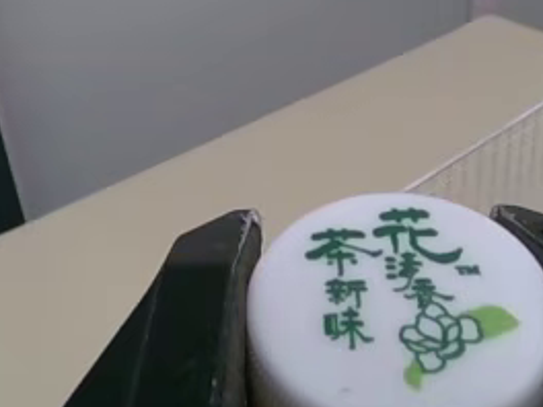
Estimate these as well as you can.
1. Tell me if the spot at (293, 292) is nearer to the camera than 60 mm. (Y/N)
N
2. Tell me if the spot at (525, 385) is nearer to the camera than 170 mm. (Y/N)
Y
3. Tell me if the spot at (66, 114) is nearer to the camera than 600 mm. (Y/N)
N
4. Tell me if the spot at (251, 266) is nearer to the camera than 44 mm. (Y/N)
N
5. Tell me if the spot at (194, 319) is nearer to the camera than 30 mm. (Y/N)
N
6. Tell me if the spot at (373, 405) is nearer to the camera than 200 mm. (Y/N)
Y
